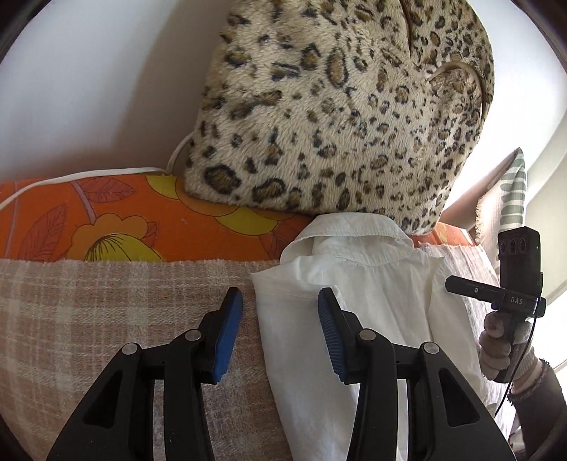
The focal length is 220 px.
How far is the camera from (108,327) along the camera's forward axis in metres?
0.079

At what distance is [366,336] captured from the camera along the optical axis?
0.240ft

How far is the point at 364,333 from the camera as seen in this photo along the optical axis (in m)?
0.075

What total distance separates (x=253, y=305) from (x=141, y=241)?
8.2 cm

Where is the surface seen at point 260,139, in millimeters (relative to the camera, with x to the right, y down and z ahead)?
(-16, -63, 143)

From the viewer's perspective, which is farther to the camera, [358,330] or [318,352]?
[318,352]

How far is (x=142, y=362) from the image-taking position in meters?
0.058

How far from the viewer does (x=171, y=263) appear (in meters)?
0.119

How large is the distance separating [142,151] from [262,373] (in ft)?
0.858

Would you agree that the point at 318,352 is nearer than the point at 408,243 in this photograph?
Yes

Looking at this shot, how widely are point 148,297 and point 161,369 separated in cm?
5.2

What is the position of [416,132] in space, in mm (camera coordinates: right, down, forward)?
(148, -110, 194)

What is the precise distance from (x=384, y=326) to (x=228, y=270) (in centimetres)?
12.1

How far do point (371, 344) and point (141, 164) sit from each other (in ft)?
0.958

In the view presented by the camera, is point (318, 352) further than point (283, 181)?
No

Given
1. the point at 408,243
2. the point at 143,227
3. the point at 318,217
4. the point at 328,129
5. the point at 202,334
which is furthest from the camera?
the point at 408,243

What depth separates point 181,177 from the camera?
16.3 centimetres

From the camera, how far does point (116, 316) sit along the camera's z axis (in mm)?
85

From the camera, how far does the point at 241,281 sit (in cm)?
13.1

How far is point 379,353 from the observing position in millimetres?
64

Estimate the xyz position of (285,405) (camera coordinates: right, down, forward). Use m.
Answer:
(0.001, 0.091, 0.088)

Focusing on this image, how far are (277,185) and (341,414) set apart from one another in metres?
0.158

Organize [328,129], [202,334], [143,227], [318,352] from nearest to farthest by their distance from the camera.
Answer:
1. [202,334]
2. [318,352]
3. [143,227]
4. [328,129]
